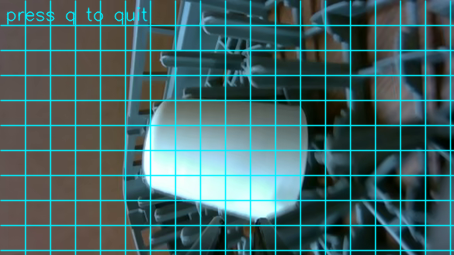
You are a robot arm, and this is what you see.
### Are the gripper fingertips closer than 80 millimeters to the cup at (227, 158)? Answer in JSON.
{"result": true}

